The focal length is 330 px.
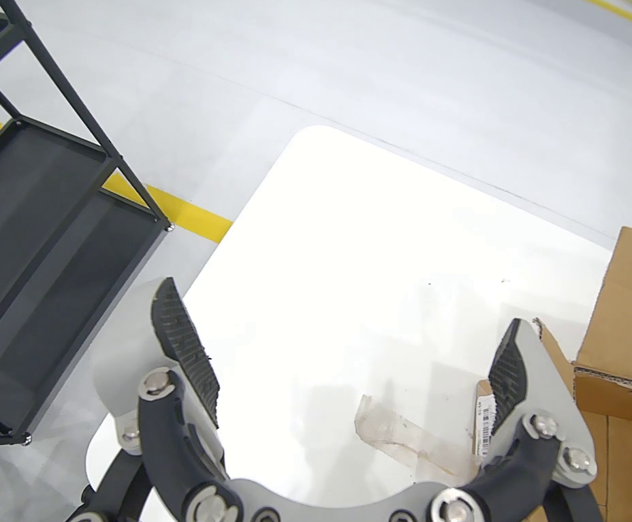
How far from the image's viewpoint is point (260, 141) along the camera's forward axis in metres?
1.32

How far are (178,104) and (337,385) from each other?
140.6 centimetres

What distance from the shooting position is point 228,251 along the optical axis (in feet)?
1.50

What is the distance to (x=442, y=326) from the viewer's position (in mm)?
425

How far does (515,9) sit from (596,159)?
1.02m

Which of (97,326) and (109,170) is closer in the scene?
(109,170)

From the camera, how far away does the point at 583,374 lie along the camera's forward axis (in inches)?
10.19

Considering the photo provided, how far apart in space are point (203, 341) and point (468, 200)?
1.438 feet

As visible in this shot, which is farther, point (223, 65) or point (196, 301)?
point (223, 65)

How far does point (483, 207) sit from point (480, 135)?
1.07 m

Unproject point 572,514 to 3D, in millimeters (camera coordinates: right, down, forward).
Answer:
(59, 58, 63)

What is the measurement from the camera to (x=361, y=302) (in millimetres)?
435

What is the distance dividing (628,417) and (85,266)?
134.2 cm

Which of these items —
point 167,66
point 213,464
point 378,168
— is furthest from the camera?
point 167,66

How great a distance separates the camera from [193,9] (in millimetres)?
1649

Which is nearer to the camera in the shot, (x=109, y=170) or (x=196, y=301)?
(x=196, y=301)

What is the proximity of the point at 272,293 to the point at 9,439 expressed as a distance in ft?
3.13

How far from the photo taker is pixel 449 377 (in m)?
0.40

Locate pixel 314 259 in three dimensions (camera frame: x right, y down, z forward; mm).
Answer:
(-1, -1, 459)

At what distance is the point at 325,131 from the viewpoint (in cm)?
55.1

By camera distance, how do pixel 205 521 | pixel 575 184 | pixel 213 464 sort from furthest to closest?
pixel 575 184 > pixel 213 464 > pixel 205 521

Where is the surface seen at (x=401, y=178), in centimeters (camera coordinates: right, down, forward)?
(13.4, -12.8, 52.0)

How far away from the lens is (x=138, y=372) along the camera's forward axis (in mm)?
91
